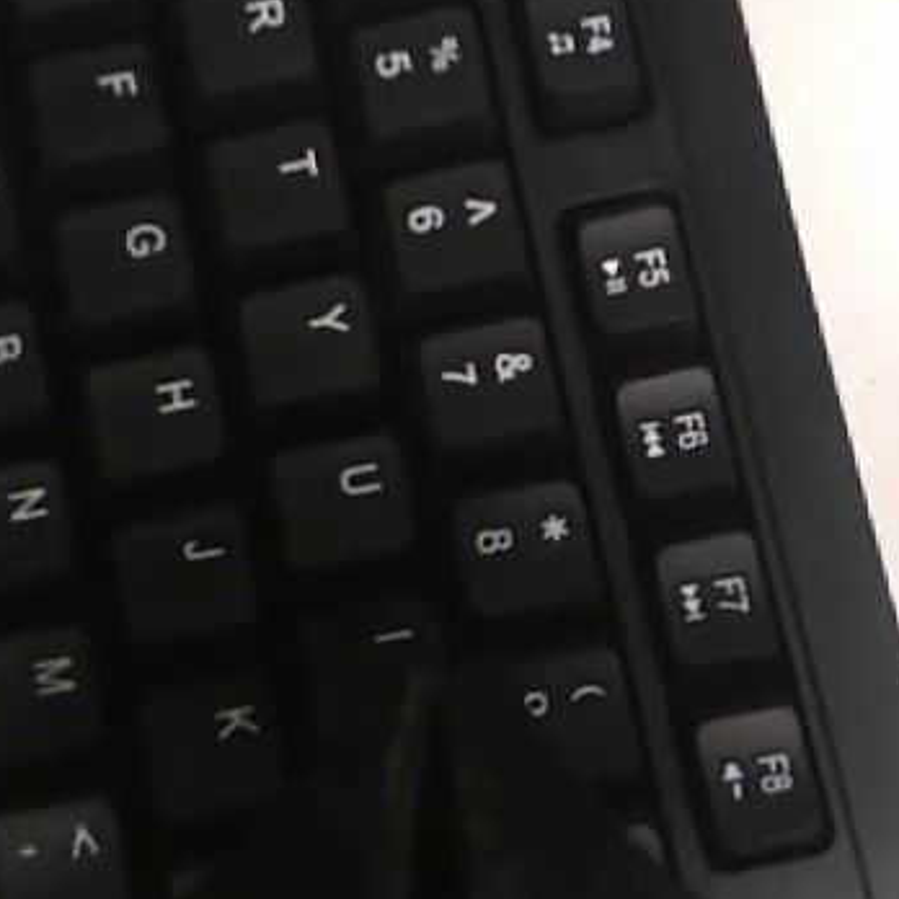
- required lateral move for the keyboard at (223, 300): left
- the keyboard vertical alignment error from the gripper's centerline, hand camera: 4.0 centimeters up
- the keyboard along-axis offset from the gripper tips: 4.5 centimeters
